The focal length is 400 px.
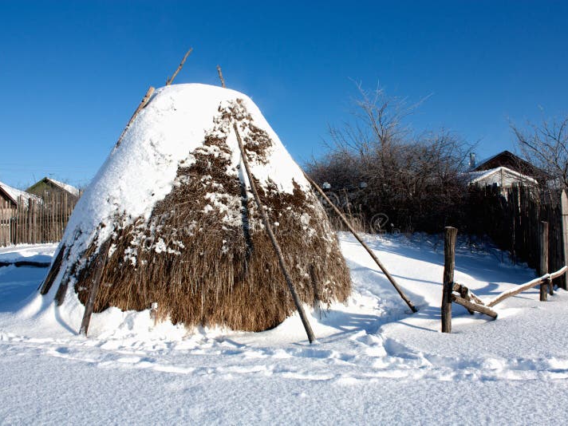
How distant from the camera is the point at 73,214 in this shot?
215 inches

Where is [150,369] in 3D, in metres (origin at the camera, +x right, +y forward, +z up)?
(-1.05, 3.14, -1.23)

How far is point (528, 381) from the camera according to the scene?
9.30 ft

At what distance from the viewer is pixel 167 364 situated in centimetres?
327

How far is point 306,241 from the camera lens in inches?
200

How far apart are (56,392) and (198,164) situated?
3.17 m

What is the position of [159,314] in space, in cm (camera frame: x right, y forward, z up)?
(-136, 436, -111)

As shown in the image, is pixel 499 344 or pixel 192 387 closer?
pixel 192 387

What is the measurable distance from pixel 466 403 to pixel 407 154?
39.2 feet

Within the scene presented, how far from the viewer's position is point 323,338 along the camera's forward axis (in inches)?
175

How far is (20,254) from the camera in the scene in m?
9.70

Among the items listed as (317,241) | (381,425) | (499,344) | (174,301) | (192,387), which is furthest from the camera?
(317,241)

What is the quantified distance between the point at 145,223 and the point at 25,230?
40.2ft

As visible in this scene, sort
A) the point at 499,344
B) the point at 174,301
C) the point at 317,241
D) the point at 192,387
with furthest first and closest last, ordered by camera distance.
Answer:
the point at 317,241, the point at 174,301, the point at 499,344, the point at 192,387

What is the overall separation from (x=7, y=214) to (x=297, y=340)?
14.3m

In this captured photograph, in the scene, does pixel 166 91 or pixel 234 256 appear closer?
pixel 234 256

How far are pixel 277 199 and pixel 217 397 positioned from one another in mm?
3010

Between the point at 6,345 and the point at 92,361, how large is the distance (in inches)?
44.6

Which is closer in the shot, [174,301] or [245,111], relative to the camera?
[174,301]

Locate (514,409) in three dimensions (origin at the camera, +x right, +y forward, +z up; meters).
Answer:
(1.36, 2.40, -1.17)

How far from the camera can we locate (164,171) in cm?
508

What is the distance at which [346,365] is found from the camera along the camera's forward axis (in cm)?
329

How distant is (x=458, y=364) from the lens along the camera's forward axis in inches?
131
